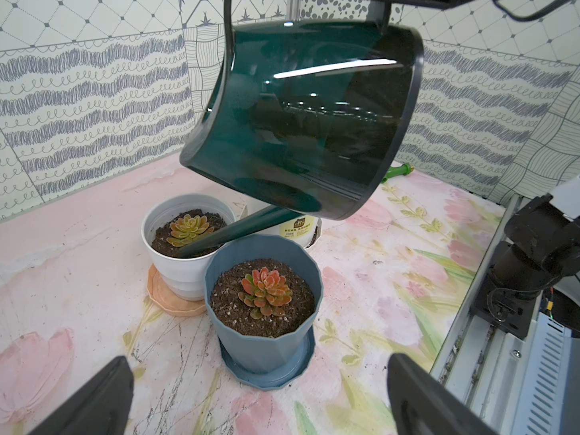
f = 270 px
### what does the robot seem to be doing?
watering potted plants

### Is the spot at pixel (418, 379) less than 180 mm out from the lens? Reply YES or NO.
YES

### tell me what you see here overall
a dark green, see-through watering can is held over a table with a pink floral covering. below it are a blue pot and a white pot, each with a small succulent, and patterned black-and-white panels stand behind. some metal and black hardware is at the right edge.

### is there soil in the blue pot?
yes, the blue pot has dark soil in it.

### How far does the watering can seen at (300, 117) lie from the point of view of this shot, in mm? No need to be exact.
195 mm

### how far away is the spot at pixel (339, 255) from the camera in this shot
Answer in mm. No need to be exact.
520 mm

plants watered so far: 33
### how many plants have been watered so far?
33 plants

